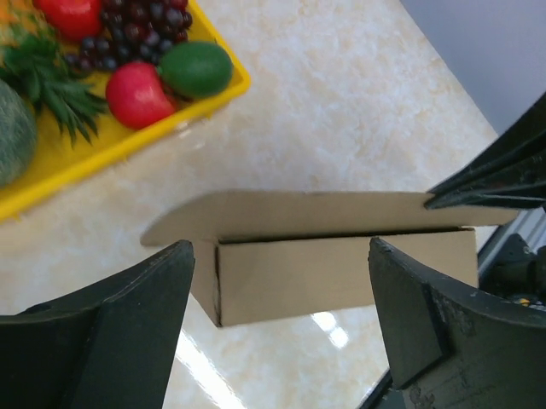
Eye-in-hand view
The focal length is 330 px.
Less than 27 centimetres from the camera: is that where the spot at pixel (x=298, y=28) is? Format: JSON
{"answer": false}

Tell which is farther away: the spot at pixel (x=153, y=38) or the spot at pixel (x=366, y=162). Format: JSON
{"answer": "spot at pixel (x=366, y=162)"}

quick q: the spot at pixel (x=391, y=135) under 30 centimetres from the cam? Format: JSON
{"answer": false}

Measure how much further back the spot at pixel (x=251, y=119) is relative to the spot at pixel (x=125, y=203). Use cm. A rough figure will do. Format: JSON
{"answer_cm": 9}

Depth estimate for the spot at pixel (x=359, y=172), please. Use cm. A rough figure will do. Format: JSON
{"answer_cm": 54}

